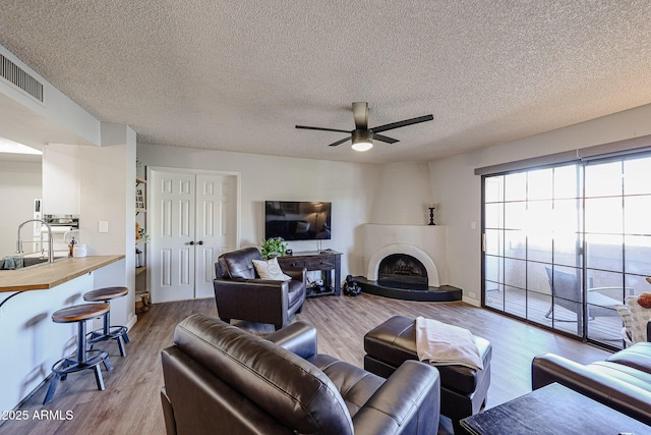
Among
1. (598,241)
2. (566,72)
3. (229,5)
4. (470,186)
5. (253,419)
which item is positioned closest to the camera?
(253,419)

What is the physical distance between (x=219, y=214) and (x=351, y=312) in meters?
2.64

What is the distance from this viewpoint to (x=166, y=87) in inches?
88.0

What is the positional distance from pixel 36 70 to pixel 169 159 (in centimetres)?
219

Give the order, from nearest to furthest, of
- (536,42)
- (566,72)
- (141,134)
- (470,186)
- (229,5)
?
1. (229,5)
2. (536,42)
3. (566,72)
4. (141,134)
5. (470,186)

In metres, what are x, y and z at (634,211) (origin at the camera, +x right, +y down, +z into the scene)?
(3.07, -0.06, 2.71)

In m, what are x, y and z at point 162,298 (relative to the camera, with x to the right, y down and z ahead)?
(-2.51, 1.25, 4.20)

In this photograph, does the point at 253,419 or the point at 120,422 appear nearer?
the point at 253,419

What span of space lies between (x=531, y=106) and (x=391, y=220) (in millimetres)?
2933

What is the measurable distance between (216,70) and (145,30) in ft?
1.60

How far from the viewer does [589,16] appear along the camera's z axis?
1437 millimetres

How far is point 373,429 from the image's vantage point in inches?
37.6

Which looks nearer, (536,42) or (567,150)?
(536,42)

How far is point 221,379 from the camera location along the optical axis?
96 cm

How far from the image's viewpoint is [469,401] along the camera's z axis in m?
1.57

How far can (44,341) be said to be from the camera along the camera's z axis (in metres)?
2.14

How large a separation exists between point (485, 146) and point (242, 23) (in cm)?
375

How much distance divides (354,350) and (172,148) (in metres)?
3.83

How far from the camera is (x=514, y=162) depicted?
3.64m

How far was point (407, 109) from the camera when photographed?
2.68 metres

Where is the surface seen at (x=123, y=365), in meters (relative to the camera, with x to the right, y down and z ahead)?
(-1.78, 1.30, 2.40)

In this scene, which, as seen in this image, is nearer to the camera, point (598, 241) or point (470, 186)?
point (598, 241)

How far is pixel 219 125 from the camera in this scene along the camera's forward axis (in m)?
3.20
